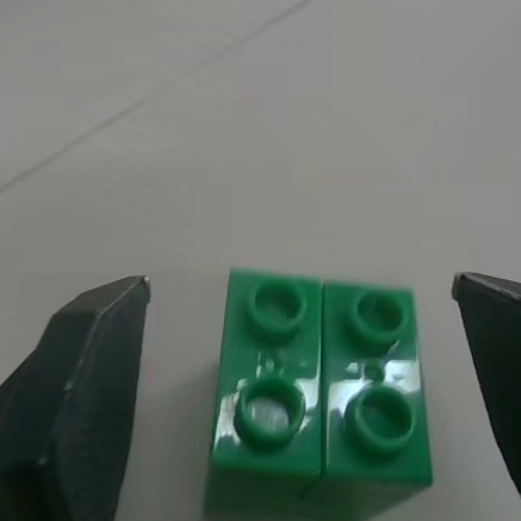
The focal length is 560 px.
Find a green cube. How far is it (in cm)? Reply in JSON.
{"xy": [268, 433], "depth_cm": 7.9}
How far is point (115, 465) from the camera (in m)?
0.078
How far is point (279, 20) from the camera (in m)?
0.203
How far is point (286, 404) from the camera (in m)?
0.085
